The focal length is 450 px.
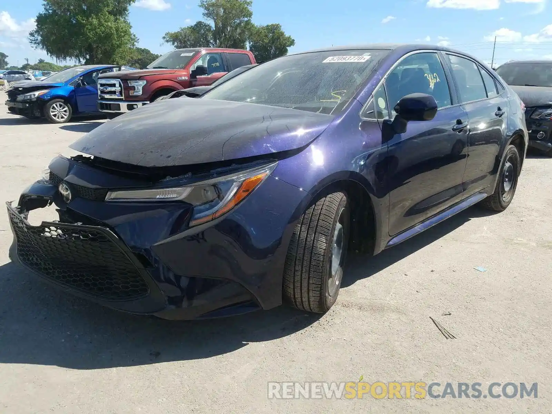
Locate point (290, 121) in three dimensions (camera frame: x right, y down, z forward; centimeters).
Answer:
(8, -47, 250)

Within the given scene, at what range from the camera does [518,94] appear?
801cm

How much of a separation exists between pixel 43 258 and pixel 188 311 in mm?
928

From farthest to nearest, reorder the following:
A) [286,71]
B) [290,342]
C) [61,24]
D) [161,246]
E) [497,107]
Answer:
[61,24] > [497,107] > [286,71] > [290,342] > [161,246]

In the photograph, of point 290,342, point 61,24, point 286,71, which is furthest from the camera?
point 61,24

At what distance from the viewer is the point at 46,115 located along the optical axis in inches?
460

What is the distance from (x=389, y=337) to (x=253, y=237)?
1.02 metres

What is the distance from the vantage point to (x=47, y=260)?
243cm

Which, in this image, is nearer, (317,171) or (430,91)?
(317,171)

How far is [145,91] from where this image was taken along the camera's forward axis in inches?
395

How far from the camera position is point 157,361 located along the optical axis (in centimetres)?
226

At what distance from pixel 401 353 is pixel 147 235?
4.78ft

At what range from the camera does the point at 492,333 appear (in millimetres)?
2600

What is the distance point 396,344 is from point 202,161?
56.9 inches

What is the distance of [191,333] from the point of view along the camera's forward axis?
250 cm

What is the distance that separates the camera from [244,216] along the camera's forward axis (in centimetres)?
213

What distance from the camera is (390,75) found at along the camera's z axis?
3.07m

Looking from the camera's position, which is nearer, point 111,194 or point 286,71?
point 111,194

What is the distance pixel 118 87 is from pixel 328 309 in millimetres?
9115

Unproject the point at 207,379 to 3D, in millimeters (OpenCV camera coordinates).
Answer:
(-327, 823, 2139)

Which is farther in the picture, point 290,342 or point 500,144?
point 500,144

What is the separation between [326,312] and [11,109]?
12.3m

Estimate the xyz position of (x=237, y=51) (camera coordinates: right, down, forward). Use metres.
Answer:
(-1.02, -4.13, 11.89)
